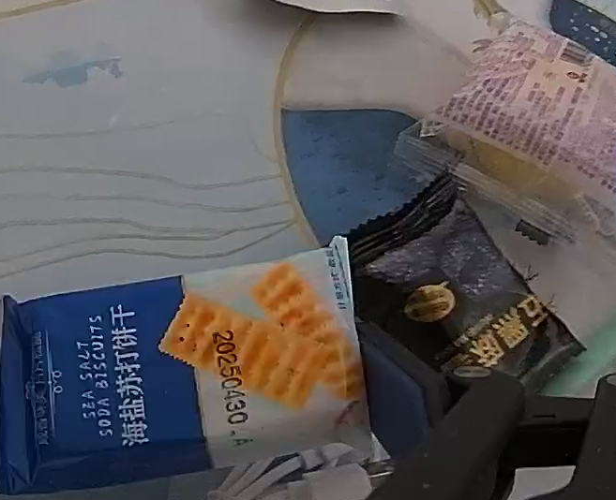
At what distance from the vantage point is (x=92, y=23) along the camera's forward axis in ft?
0.829

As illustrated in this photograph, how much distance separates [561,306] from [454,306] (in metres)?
0.067

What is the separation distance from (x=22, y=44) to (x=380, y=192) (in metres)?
0.142

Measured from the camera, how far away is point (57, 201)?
20.6cm

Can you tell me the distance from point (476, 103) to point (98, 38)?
5.54 inches

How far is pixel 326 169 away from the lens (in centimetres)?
23.8

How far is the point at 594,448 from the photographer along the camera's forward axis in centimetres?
8.3

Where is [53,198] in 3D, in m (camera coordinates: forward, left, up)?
(0.206, 0.078, 0.015)

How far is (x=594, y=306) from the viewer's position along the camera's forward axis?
23.1cm

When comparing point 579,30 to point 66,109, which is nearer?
point 66,109

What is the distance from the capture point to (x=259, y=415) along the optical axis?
134 mm

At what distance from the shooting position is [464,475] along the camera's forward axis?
78 millimetres

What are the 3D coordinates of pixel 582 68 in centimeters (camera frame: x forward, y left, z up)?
(23.8, -10.3, 6.2)

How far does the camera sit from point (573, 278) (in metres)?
0.236

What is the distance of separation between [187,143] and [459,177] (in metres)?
0.092

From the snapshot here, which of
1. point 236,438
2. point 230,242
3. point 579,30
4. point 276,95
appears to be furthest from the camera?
point 579,30

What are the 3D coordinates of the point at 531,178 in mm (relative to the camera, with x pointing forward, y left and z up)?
(222, -74, 22)

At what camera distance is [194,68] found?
0.251 m

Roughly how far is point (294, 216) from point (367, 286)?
1.84 inches

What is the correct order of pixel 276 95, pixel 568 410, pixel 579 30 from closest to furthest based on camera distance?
pixel 568 410, pixel 276 95, pixel 579 30

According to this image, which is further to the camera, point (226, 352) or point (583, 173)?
point (583, 173)

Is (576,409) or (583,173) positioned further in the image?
(583,173)

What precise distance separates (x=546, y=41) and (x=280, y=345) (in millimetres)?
175
